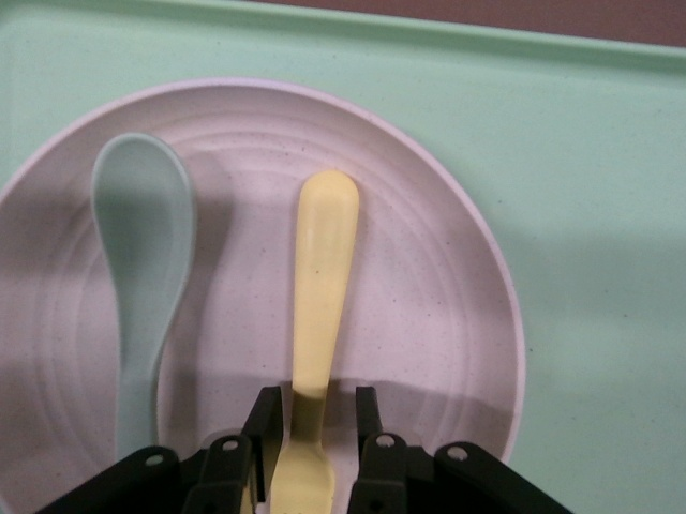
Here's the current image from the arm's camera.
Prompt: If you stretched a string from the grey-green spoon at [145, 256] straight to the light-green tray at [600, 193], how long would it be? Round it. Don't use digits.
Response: eighteen centimetres

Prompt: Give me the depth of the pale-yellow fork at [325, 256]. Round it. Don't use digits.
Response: fifteen centimetres

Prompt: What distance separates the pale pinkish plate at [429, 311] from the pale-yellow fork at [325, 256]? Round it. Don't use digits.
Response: five centimetres

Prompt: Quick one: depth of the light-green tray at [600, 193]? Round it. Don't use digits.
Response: sixteen centimetres

